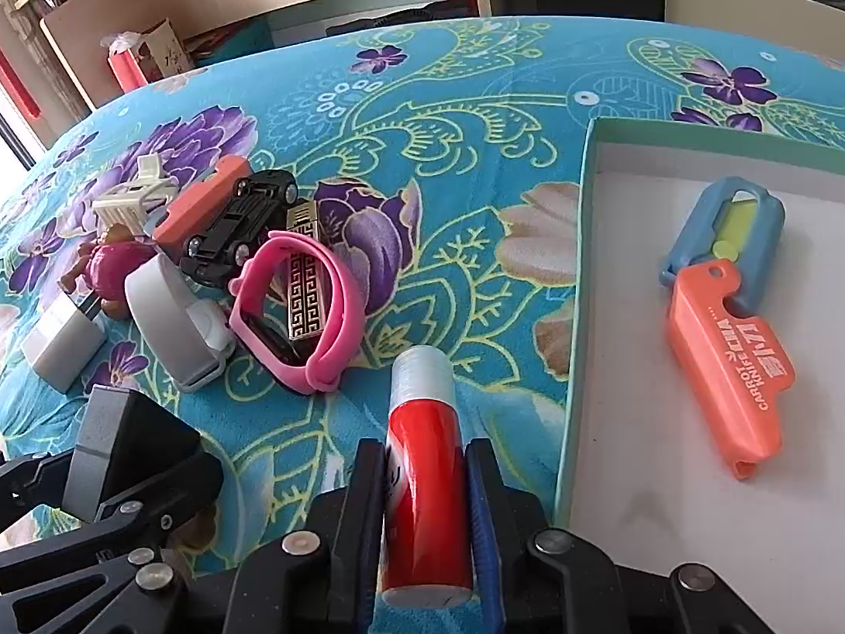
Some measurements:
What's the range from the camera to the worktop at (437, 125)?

25.2 cm

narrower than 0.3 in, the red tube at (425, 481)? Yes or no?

no

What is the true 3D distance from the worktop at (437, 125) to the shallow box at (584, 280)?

14.8 cm

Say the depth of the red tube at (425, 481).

10.5 cm

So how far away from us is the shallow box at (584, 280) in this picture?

15.3 cm

